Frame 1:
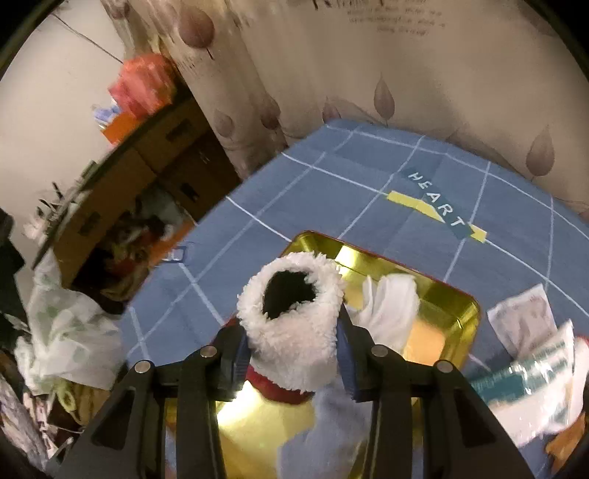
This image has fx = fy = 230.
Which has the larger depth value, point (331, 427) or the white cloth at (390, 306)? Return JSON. {"value": "white cloth at (390, 306)"}
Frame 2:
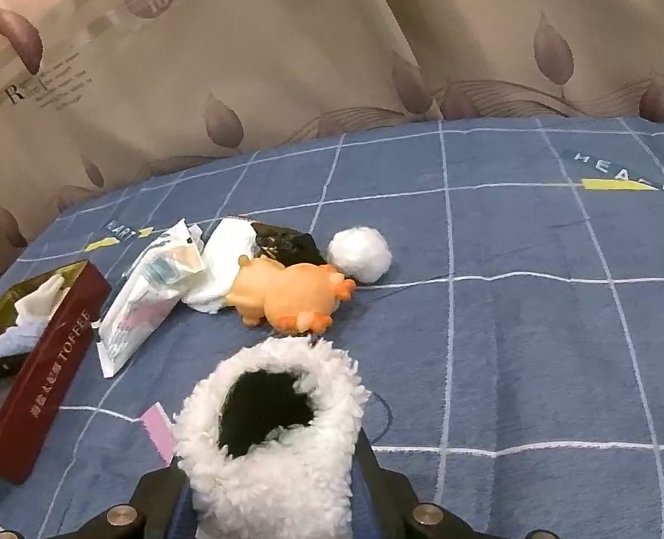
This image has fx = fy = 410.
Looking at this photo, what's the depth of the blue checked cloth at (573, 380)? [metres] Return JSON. {"value_m": 0.19}
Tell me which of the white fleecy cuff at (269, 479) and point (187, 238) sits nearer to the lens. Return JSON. {"value": "white fleecy cuff at (269, 479)"}
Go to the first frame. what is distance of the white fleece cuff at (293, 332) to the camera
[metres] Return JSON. {"value_m": 0.10}
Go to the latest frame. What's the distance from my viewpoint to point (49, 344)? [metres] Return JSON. {"value_m": 0.29}
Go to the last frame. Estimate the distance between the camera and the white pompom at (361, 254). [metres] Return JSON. {"value_m": 0.28}
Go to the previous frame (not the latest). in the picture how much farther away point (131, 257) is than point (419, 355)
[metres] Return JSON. {"value_m": 0.64}
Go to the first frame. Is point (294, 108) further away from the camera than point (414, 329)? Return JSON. {"value": true}
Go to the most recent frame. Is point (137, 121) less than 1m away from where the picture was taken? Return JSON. {"value": true}
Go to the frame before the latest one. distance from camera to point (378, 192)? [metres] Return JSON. {"value_m": 0.28}
